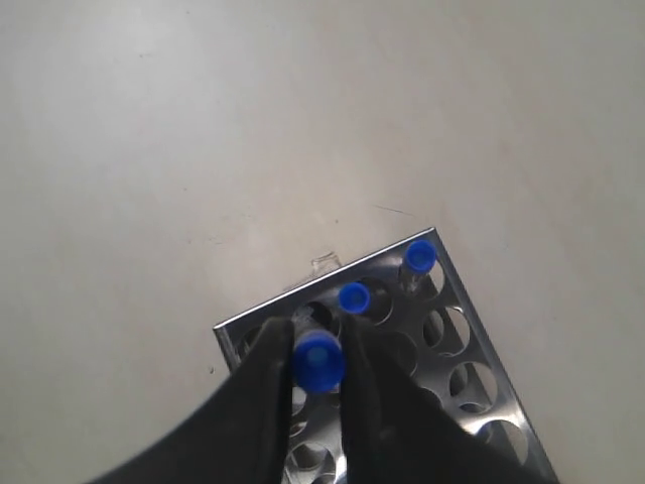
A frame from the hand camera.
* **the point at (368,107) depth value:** 13.0 in.
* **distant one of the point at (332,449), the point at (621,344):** The point at (621,344).
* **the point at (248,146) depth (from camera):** 12.5 in.
